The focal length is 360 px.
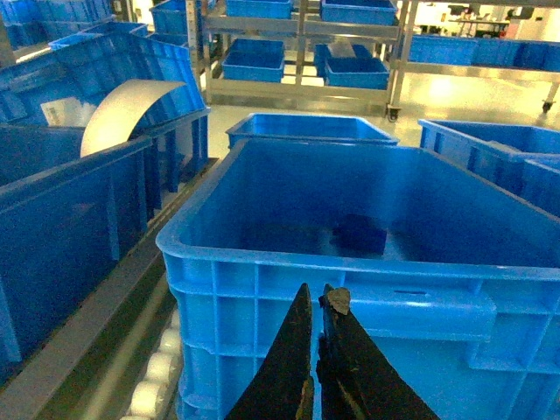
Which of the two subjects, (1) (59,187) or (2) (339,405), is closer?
(2) (339,405)

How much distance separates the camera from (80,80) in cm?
58.6

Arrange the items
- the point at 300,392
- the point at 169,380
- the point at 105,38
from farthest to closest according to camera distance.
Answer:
1. the point at 105,38
2. the point at 169,380
3. the point at 300,392

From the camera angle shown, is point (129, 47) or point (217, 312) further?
point (129, 47)

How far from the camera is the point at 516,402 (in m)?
0.255

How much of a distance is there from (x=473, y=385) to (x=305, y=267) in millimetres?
160

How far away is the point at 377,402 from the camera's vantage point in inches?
2.41

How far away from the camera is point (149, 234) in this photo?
21.32 inches

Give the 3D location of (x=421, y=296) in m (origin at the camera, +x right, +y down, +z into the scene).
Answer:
(0.079, 0.046, 0.210)

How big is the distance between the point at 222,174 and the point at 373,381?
0.339 meters

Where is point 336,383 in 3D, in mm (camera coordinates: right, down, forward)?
(10, 35, 76)

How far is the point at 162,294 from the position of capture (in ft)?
1.500

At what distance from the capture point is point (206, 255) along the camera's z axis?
20.3cm

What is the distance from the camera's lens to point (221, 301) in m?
0.225

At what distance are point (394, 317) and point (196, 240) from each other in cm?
15.3

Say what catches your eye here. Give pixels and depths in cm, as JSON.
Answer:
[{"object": "curled white sheet", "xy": [122, 109], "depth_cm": 52.9}]

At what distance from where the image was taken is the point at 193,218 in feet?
0.870

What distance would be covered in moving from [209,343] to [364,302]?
4.30 inches
